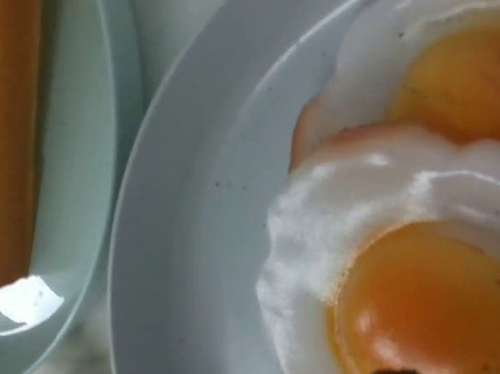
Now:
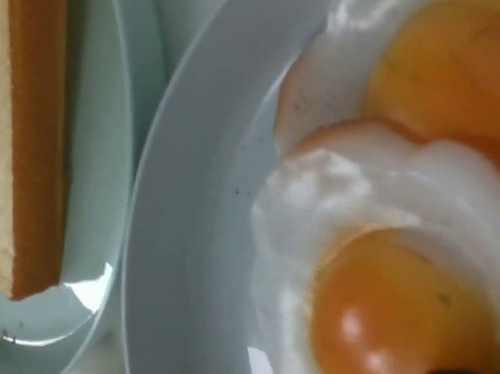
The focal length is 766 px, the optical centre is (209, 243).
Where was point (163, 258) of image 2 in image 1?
[141, 244]
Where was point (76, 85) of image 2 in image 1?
[48, 84]
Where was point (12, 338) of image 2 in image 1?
out of view
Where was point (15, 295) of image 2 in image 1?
out of view
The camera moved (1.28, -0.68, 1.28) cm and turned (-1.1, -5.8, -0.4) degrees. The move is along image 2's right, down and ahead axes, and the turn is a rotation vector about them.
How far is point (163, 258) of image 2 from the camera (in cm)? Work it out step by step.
In image 1: (141, 244)
Lens distortion: small
Without the rotation = (141, 244) rotated by (1.1, 5.8, 0.4) degrees = (219, 229)
Disparity in x = 219 - 163 = 56 px
Pixels from centre = 219 - 209 = 10 px
Depth = (focal length * move right - pixels from centre * move ahead) / disparity = (766 * 1.28 - 10 * 1.28) / 56 = (980.48 - 12.8) / 56 = 967.68 / 56 = 17.3 cm
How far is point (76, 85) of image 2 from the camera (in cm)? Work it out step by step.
In image 1: (48, 84)
Lens distortion: small
Without the rotation = (48, 84) rotated by (1.1, 5.8, 0.4) degrees = (128, 70)
Disparity in x = 128 - 76 = 52 px
Pixels from centre = 128 - 209 = -81 px
Depth = (focal length * move right - pixels from centre * move ahead) / disparity = (766 * 1.28 - (-81) * 1.28) / 52 = (980.48 - (-103.68)) / 52 = 1084.16 / 52 = 20.8 cm
